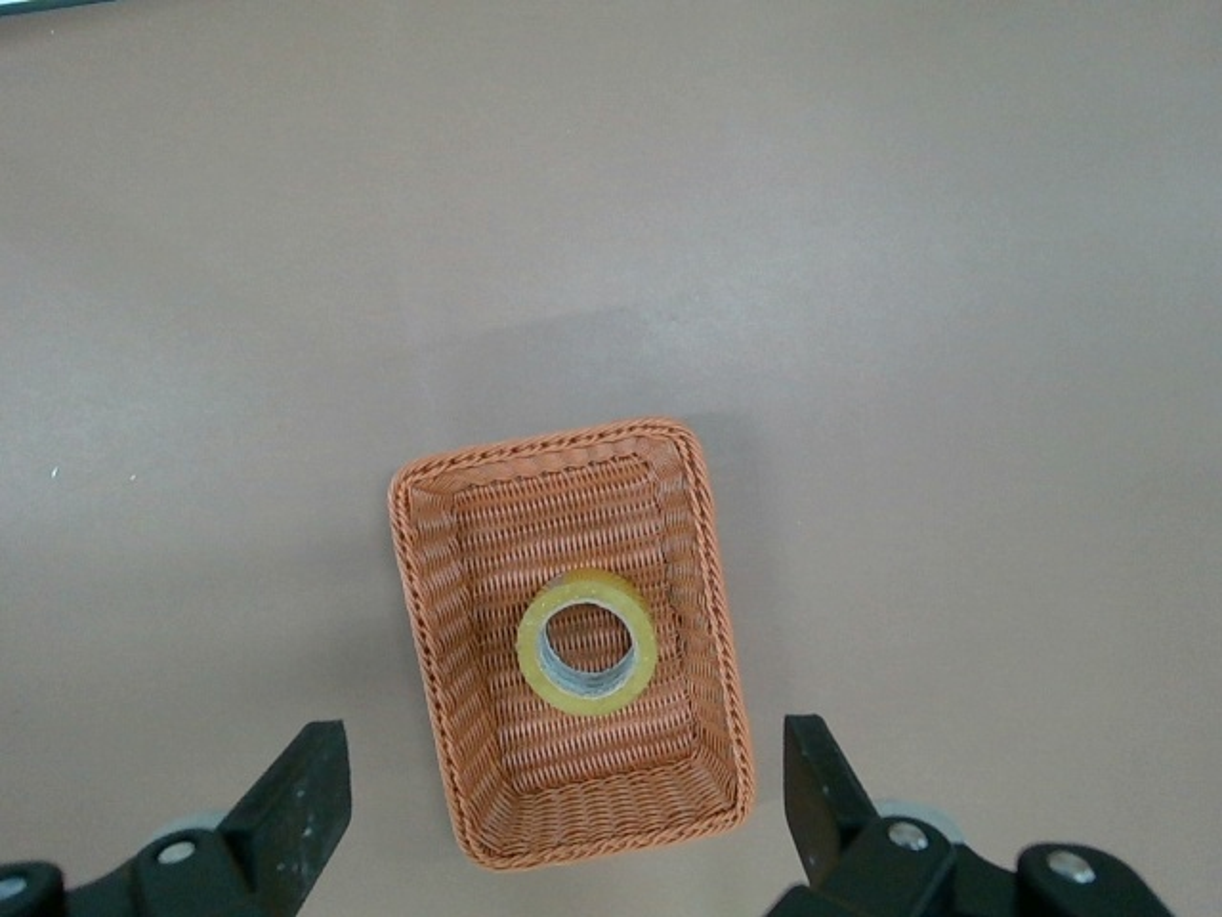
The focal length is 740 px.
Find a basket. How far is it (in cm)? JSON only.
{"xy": [548, 784], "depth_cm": 63.4}
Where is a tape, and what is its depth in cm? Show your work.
Position in the image: (569, 688)
Opposite edges: (586, 570), (586, 713)
Size in pixels = 713 - 570 = 143 px
Physical size ≈ 11.5 cm
Distance from the camera = focal length * physical size / size in pixels = 740 * 11.5 / 143 = 59.5 cm
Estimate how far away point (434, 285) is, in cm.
59.9
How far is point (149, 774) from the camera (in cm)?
63.8
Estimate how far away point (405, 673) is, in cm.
62.9
